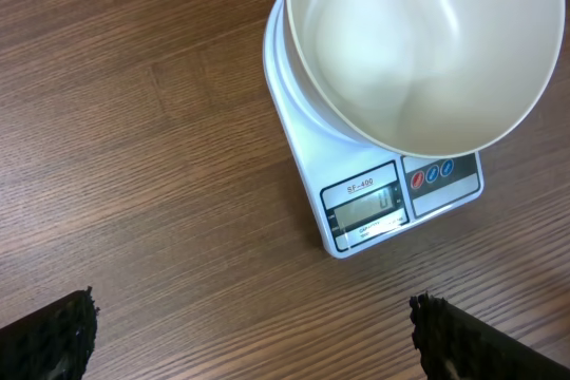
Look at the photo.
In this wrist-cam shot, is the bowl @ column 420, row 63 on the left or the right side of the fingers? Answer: Right.
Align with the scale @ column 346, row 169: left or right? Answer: Right.
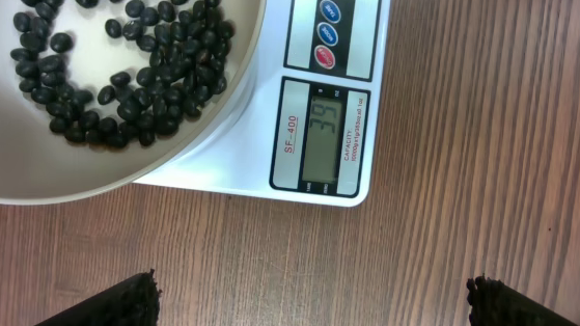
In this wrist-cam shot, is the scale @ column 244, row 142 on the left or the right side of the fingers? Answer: Left.
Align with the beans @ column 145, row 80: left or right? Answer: Left.
